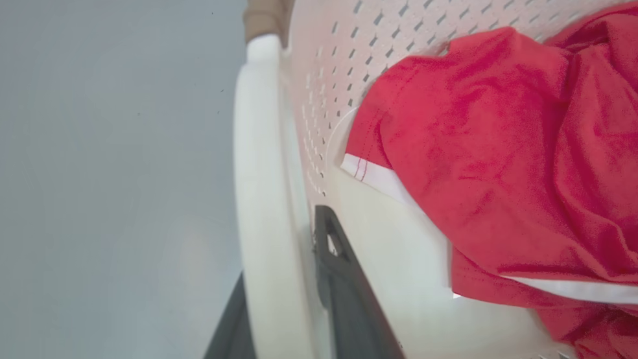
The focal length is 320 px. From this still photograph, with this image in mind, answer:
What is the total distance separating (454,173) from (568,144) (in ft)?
0.238

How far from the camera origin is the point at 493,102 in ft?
0.726

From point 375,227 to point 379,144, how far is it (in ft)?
0.197

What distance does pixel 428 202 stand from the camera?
0.220 meters

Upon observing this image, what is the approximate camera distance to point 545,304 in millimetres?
211

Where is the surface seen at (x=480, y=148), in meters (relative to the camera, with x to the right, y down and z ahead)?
(0.109, -0.022, 0.218)

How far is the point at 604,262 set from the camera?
19.0cm

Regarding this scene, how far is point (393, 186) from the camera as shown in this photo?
232 millimetres

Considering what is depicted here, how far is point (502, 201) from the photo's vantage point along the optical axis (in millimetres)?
208

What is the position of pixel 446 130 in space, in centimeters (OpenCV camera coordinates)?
(8.8, -3.4, 22.2)

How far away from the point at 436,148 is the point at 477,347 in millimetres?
141

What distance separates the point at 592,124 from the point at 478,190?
2.94 inches

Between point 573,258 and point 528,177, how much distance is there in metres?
0.055

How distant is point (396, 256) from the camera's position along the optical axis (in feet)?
0.753

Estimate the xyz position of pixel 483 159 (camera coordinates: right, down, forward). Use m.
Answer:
(0.110, -0.014, 0.217)

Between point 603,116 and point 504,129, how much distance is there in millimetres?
54

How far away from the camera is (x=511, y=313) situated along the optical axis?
0.228m

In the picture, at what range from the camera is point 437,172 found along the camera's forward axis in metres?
0.220
